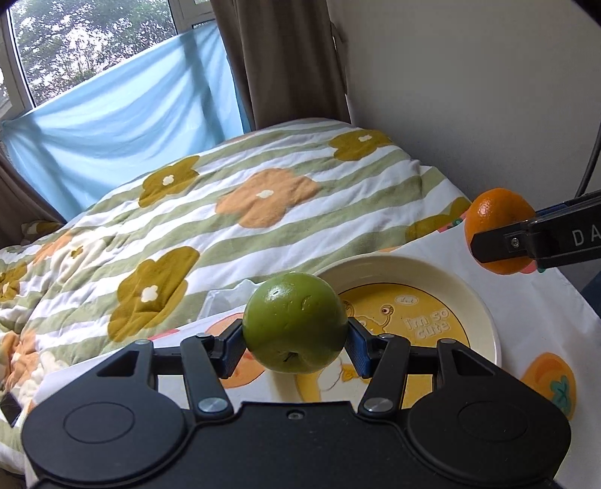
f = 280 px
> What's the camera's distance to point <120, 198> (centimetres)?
97.8 cm
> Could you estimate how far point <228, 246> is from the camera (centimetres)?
65.4 cm
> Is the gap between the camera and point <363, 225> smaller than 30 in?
yes
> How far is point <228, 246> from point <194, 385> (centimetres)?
60.3 cm
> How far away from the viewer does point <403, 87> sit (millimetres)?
847 mm
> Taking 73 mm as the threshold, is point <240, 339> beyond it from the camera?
yes
